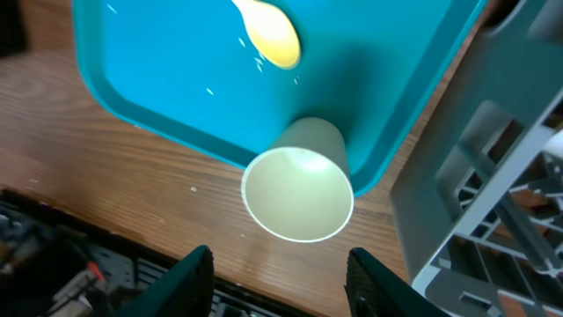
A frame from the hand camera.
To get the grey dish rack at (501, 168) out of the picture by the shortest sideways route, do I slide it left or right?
right
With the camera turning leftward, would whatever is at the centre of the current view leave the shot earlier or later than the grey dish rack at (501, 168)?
later
